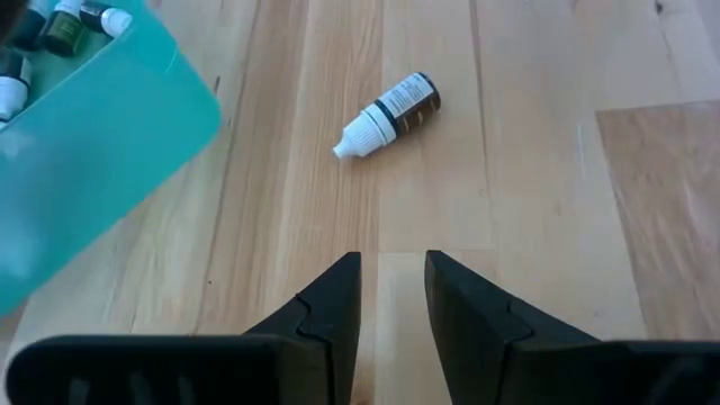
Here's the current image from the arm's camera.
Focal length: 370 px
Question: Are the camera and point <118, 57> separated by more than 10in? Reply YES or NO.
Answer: NO

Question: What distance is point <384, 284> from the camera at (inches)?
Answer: approximately 5.5in

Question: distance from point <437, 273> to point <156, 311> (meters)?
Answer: approximately 0.131m

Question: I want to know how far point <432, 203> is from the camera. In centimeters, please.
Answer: approximately 14.7cm

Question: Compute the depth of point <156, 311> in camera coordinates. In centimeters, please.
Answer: approximately 15.8cm

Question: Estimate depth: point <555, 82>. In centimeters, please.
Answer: approximately 15.3cm

